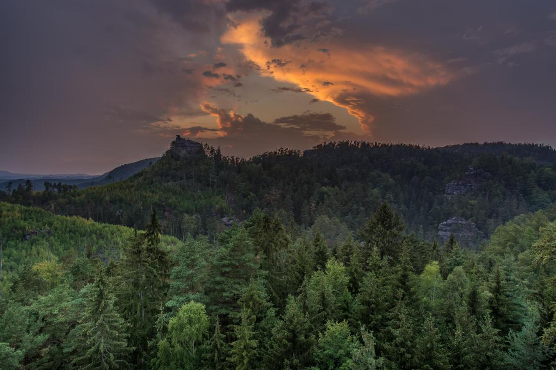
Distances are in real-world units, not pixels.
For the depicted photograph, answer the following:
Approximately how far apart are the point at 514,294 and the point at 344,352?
18.7m

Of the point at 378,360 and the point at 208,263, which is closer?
the point at 378,360

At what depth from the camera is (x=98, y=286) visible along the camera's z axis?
1014 inches

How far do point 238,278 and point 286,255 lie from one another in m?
15.1

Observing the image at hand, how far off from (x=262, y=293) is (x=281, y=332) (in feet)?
17.4

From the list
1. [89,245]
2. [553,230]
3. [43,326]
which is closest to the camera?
[553,230]

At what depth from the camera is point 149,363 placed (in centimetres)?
2934

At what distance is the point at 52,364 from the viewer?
1177 inches

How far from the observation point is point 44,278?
145ft

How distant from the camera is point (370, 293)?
28344 millimetres

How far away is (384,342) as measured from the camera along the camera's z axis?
86.2 ft

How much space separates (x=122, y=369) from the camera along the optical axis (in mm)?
28547

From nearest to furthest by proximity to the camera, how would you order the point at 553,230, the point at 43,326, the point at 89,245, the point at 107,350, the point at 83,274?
1. the point at 553,230
2. the point at 107,350
3. the point at 43,326
4. the point at 83,274
5. the point at 89,245

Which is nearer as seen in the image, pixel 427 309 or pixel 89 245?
pixel 427 309

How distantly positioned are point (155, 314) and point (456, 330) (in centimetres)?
2862

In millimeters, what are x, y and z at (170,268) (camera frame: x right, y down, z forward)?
(-13245, 10234, 36906)

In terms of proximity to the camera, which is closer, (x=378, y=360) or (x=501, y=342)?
(x=378, y=360)

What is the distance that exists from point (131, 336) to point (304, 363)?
1838 cm

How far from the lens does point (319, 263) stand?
44688 mm

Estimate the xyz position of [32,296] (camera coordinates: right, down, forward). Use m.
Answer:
(-29.45, 13.39, 36.06)

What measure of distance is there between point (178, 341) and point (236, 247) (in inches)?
423

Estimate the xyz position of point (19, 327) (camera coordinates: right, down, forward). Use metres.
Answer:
(-22.67, 12.55, 26.41)

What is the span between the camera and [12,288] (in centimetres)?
4269
